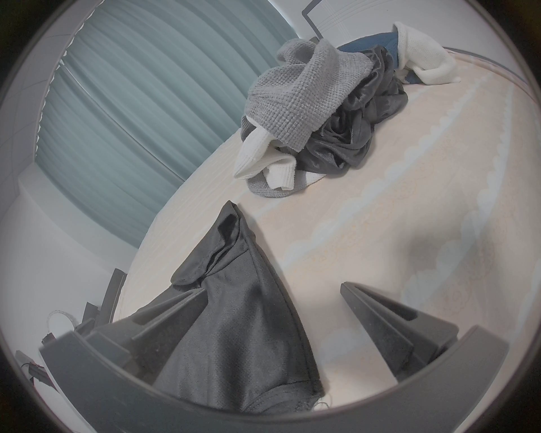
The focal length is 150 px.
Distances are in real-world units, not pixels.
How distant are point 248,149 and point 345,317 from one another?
17.4 centimetres

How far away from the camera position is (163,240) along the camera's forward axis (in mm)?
443

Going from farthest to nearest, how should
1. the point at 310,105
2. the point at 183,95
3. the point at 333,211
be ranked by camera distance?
the point at 183,95 → the point at 333,211 → the point at 310,105

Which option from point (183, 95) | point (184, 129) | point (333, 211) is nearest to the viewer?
point (333, 211)

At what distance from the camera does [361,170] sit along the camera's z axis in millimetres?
125

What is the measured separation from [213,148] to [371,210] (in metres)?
1.471

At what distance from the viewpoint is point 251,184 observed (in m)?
0.196

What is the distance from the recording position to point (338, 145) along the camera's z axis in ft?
0.376

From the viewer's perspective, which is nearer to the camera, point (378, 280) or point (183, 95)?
point (378, 280)

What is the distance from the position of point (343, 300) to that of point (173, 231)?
0.482m

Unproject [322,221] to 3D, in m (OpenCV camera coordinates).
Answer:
(0.046, 0.004, 0.123)

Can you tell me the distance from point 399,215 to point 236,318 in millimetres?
148

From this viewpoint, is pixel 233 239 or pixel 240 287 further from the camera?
pixel 233 239

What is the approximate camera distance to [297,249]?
123 mm

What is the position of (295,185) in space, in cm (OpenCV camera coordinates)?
(2.8, -3.4, 15.5)

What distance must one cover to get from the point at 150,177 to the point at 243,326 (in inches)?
71.60

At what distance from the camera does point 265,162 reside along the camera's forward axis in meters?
0.148

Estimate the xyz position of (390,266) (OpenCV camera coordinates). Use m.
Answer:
(0.075, 0.031, 0.072)

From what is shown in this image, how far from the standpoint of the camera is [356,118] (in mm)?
114

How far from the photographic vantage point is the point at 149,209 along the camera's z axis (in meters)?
1.522

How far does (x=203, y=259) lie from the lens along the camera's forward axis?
0.588 feet

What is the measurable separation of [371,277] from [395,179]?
0.085 metres

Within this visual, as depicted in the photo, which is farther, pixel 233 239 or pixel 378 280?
pixel 233 239
